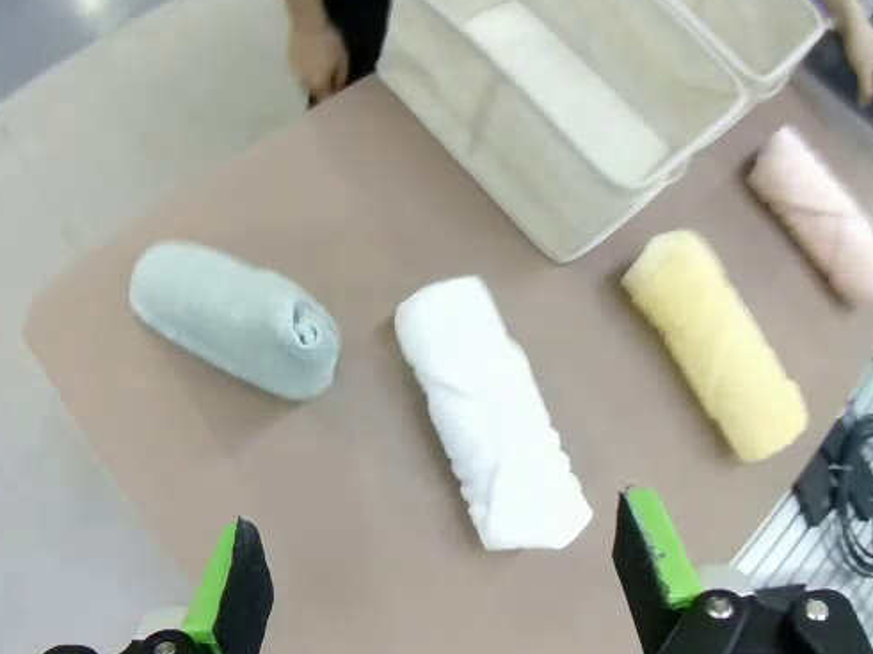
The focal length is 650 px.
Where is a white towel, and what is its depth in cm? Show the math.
Position in the image: (505, 454)
Endpoints: (434, 285), (545, 547)
Apparent size = √((545 − 434)² + (547 − 285)²) = 285 px
Real size ≈ 21.1 cm
Distance from the camera = focal length × real size ÷ apparent size = 650 × 21.1 ÷ 285 = 48.1 cm
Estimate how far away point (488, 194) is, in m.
0.59
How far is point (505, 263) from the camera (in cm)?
57.2
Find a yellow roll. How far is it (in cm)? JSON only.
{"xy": [680, 287], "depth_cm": 50.9}
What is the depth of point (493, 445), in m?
0.46
